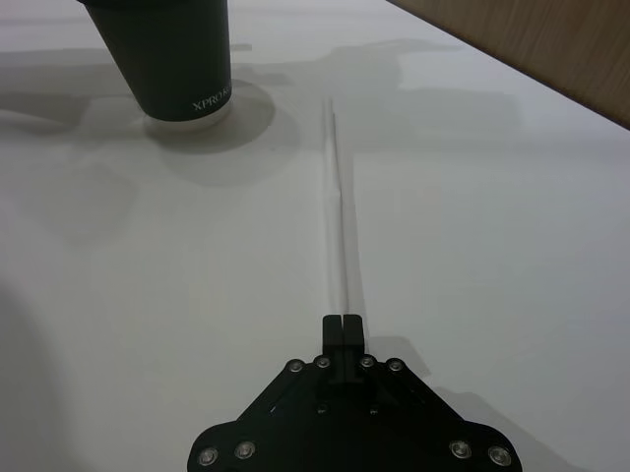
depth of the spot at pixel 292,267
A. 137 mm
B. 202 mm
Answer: B
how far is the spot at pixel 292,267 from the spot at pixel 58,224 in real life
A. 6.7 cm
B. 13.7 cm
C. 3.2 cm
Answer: B
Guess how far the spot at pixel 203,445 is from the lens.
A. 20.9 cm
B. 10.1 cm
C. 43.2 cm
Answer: B
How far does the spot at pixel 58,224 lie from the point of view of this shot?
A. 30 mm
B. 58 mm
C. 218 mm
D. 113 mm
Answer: C
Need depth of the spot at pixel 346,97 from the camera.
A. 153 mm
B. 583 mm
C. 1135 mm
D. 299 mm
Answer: D
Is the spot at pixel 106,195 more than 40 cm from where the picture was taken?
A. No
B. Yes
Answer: A
